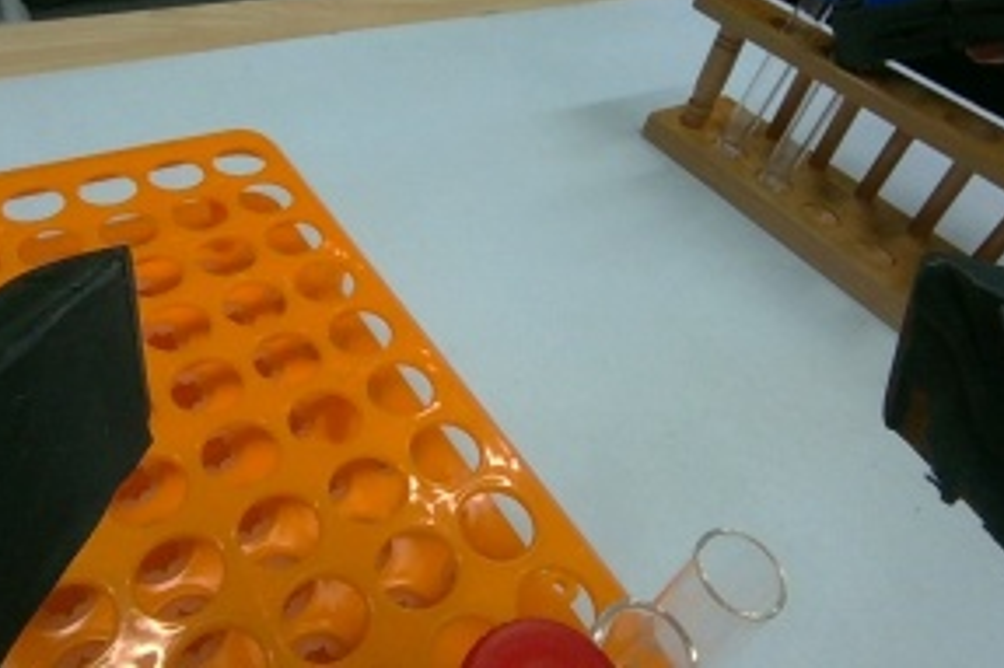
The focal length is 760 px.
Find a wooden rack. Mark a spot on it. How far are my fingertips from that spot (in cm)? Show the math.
Where the fingertips would meet: at (509, 300), depth ≈ 11.4 cm
Wooden rack: at (858, 236), depth ≈ 36.2 cm
Ahead = object depth - fingertip depth = 36.2 - 11.4 = 24.8 cm
Right of the fingertips ≈ 18.8 cm
Down from the fingertips ≈ -1.4 cm
Straight-line distance = sqrt(ahead^2 + right^2 + down^2) = sqrt(24.8^2 + 18.8^2 + (-1.4)^2) = 31.2 cm
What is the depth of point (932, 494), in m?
0.269
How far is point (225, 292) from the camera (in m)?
0.220
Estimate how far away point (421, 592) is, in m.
0.167
